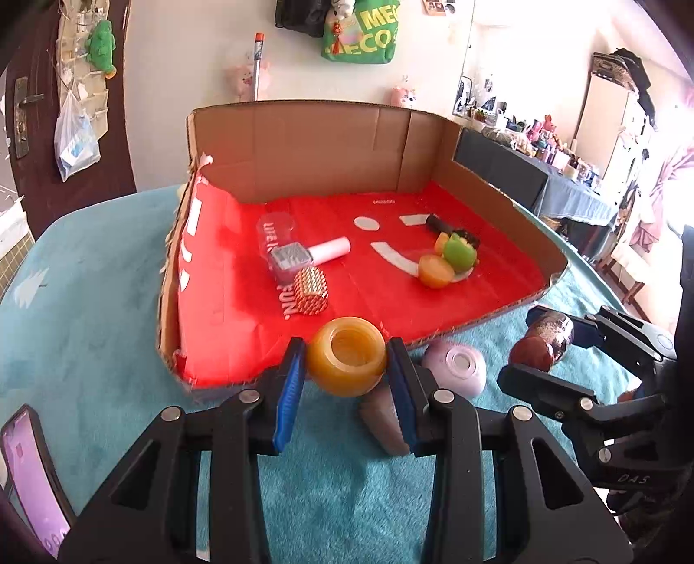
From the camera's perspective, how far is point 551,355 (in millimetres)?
104

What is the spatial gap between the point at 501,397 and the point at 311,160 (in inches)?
13.24

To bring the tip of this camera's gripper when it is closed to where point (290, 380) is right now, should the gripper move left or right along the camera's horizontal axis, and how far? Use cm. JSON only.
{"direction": "left", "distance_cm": 1.9}

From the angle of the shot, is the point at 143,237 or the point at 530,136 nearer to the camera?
the point at 143,237

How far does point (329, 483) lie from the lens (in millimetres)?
122

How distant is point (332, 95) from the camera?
1.059 meters

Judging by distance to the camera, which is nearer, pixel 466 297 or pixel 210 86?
pixel 466 297

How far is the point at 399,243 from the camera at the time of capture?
0.997 feet

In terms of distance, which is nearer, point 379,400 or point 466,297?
point 379,400

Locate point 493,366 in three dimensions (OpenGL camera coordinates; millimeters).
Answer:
(127, -76, -195)

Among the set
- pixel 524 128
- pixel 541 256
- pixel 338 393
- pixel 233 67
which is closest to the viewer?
pixel 338 393

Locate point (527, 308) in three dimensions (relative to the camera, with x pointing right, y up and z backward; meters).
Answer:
(0.210, -0.036, -0.254)

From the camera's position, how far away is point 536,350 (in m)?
0.107

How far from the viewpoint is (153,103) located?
824 millimetres

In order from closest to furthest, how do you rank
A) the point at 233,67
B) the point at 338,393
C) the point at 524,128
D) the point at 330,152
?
the point at 338,393, the point at 330,152, the point at 233,67, the point at 524,128

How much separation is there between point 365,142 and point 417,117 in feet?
0.286

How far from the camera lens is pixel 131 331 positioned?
0.171m

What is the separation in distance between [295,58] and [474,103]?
102.8 centimetres

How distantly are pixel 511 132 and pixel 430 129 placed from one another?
4.200ft

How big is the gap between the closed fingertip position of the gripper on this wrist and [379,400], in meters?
0.050

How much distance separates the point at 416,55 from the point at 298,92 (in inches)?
24.82

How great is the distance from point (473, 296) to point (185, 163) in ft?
4.603

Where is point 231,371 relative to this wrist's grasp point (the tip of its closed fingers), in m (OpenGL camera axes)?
(-0.072, -0.025, -0.023)

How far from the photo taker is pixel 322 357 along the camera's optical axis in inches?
4.11

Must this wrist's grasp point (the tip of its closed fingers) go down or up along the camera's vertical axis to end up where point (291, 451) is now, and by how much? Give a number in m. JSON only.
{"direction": "down", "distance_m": 0.070}

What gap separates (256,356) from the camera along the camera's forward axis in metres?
0.173

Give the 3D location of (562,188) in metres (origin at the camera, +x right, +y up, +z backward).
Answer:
(1.013, 0.411, -0.885)
